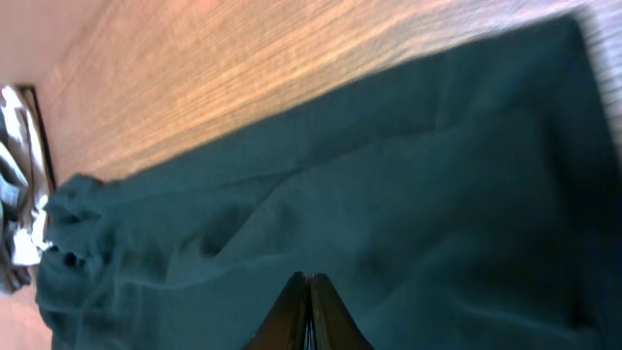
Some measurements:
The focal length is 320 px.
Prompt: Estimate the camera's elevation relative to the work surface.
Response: Approximately 14.5 centimetres

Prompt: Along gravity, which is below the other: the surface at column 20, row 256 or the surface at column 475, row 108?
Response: The surface at column 475, row 108

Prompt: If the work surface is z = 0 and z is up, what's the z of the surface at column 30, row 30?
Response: Approximately 3.5 centimetres

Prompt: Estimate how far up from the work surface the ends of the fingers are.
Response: Approximately 7.1 centimetres

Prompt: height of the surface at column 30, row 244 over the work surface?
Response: Approximately 2.9 centimetres

